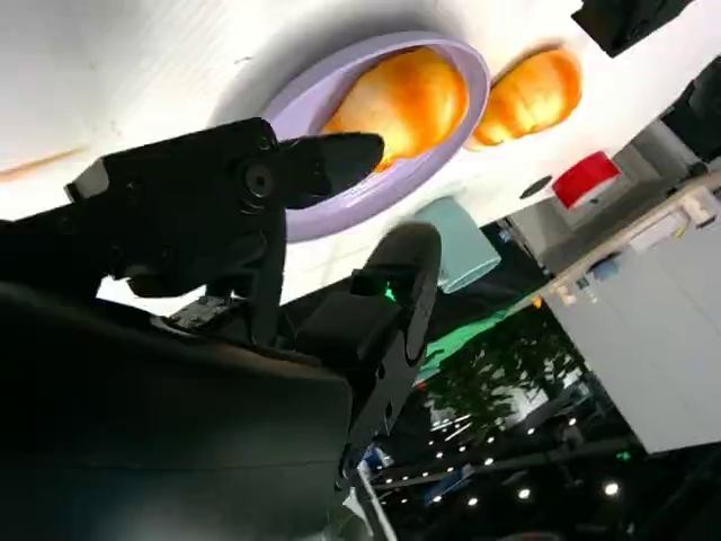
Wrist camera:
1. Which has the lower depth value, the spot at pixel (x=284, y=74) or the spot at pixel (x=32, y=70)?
spot at pixel (x=32, y=70)
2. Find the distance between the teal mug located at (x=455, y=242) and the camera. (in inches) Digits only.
20.1
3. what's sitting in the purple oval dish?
a bread roll
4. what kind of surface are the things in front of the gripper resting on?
they're on a white tabletop.
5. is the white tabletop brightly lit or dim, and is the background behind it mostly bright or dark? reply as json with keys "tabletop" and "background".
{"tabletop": "brightly lit", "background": "mostly dark"}
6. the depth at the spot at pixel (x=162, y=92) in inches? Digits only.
8.0
